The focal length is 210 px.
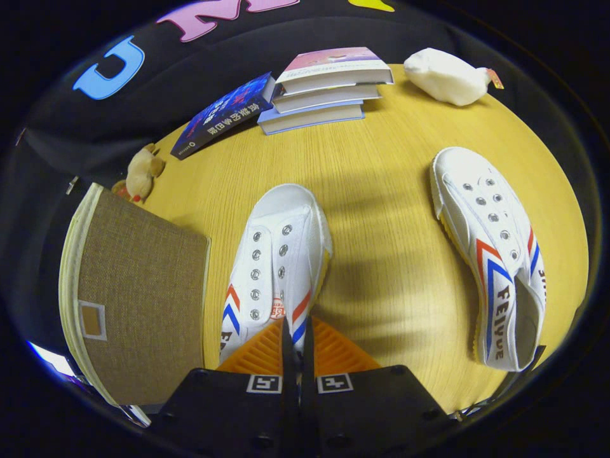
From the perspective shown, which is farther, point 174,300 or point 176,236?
point 176,236

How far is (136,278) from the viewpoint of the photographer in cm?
14.9

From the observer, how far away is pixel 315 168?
0.256 m

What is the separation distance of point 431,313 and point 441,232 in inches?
3.48

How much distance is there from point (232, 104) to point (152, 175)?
1.007 ft

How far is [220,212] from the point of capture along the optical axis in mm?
284

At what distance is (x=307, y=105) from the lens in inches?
10.32

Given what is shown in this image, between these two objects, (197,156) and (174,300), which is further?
(197,156)

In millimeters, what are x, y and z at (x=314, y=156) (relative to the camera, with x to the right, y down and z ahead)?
(13, -113, 266)

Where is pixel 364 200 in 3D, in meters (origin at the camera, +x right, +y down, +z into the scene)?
(0.063, -0.035, 0.215)

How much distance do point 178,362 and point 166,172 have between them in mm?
479

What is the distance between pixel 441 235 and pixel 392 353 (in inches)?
5.27

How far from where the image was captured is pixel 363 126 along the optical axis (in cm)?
26.2

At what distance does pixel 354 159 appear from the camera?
9.55 inches

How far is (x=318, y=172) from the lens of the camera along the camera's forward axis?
9.92 inches

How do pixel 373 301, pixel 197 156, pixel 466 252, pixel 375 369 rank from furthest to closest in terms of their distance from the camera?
1. pixel 197 156
2. pixel 373 301
3. pixel 466 252
4. pixel 375 369

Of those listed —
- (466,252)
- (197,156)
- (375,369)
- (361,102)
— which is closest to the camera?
(375,369)

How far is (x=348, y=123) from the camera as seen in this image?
0.274 m

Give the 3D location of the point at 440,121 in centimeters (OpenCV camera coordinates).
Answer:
(20.5, -18.9, 22.3)

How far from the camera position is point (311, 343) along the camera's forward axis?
4.03 inches

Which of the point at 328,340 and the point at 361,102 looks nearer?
the point at 328,340

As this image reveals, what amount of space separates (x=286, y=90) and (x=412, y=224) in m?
0.269

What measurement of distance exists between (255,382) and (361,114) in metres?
0.354
